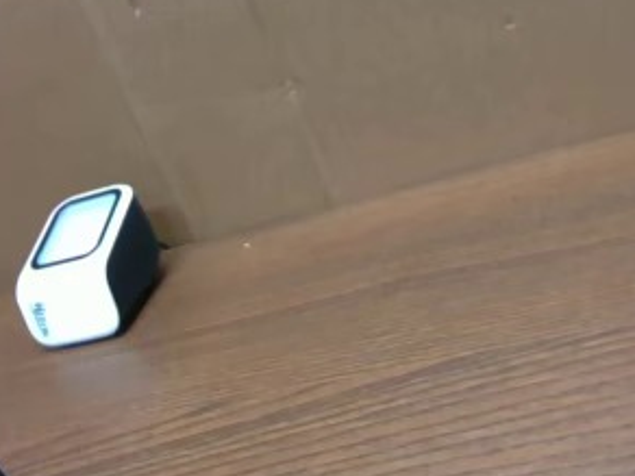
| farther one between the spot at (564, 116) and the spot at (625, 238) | The spot at (564, 116). |
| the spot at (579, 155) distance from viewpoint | 0.58 meters. |
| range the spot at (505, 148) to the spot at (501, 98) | 0.05 meters. |
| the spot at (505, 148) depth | 0.61 meters. |
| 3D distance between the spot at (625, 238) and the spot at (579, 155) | 0.15 meters. |
